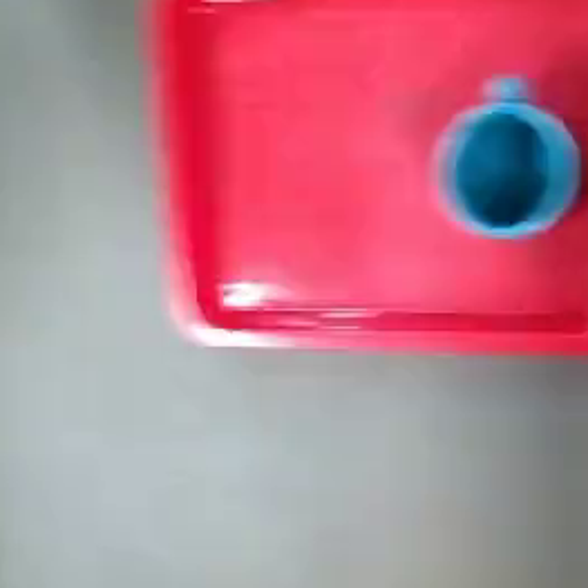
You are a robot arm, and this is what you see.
[request] In physical terms, which is narrower: the red tray at 318,61 or the blue cup?
[reply] The blue cup
[request] Going by the photo, to move the red tray at 318,61 to where the blue cup is, would you go right or left?
[reply] Right
[request] To bring the red tray at 318,61 over to the blue cup, does the robot need to move it down or up in the image?
[reply] Down
